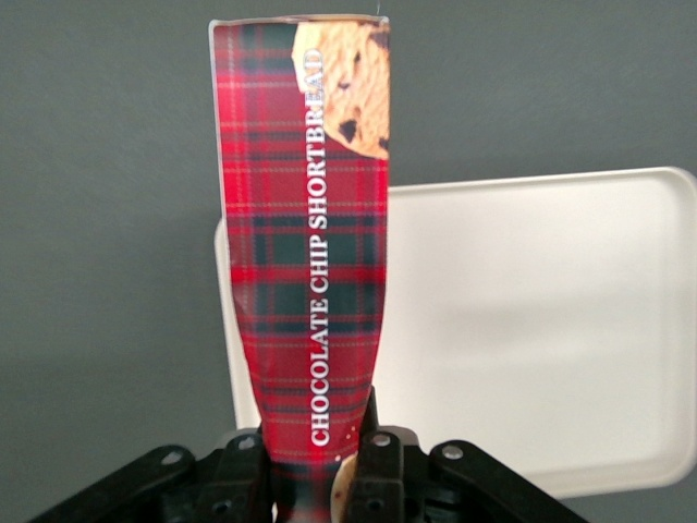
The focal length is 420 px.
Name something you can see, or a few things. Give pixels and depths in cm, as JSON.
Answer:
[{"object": "smooth pale tray", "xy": [546, 328], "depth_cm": 36.5}]

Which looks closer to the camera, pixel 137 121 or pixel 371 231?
pixel 371 231

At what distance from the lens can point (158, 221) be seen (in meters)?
0.330

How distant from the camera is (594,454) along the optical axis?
383 millimetres

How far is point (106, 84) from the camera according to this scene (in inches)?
12.25

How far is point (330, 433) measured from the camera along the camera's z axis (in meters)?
0.105

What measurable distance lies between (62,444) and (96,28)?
32.6 centimetres

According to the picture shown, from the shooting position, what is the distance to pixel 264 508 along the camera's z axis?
108 mm

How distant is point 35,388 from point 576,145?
0.484 m

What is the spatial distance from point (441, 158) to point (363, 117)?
0.264m

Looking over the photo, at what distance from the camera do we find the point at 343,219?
96 mm

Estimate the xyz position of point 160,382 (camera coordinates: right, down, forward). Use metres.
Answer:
(-0.158, 0.096, 0.348)

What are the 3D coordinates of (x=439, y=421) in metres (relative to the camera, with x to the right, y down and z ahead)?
(0.077, 0.134, 0.368)

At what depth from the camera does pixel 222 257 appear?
33.9 cm

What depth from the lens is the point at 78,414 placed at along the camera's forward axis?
0.345 m

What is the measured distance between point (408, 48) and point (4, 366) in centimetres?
40.6

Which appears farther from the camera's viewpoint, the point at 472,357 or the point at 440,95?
the point at 472,357
